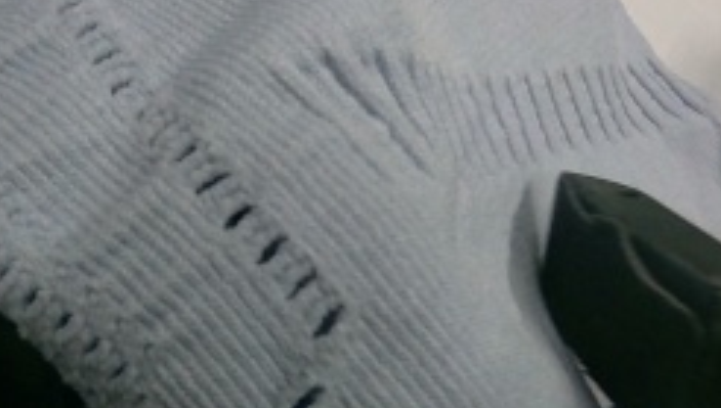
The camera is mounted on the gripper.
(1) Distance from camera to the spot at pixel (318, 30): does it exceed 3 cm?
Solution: yes
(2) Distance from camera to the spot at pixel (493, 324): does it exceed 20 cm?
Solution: no
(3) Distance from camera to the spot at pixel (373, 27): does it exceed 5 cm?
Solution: yes
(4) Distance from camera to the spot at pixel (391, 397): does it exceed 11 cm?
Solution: no
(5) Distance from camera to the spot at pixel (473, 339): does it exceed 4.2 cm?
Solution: yes
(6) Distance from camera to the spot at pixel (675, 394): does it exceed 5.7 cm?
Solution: yes
